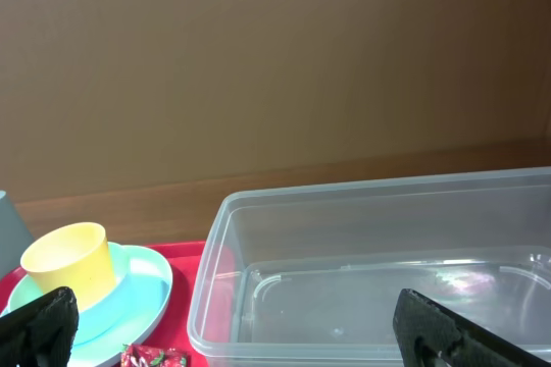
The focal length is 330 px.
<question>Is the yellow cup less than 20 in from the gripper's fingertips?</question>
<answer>yes</answer>
